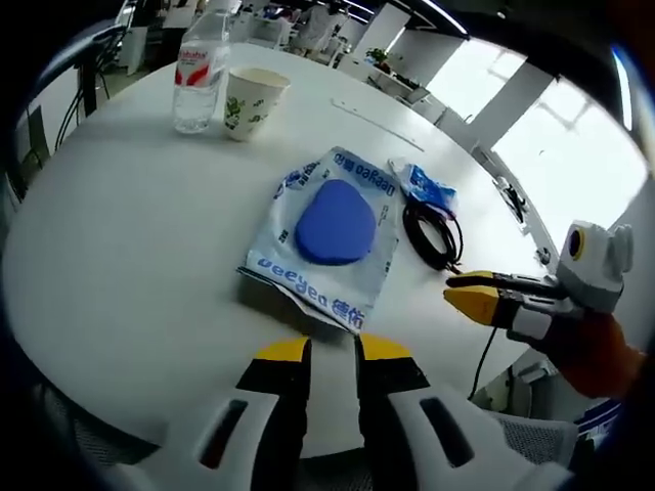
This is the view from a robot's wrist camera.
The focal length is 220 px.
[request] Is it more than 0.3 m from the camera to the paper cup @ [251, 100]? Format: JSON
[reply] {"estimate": false}
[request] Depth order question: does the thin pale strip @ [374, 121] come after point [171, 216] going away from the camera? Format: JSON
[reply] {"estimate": true}
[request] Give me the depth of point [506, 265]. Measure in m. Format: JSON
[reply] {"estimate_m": 0.427}
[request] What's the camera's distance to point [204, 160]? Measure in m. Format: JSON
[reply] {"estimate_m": 0.183}
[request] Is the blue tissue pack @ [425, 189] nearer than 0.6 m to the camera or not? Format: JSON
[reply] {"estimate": true}
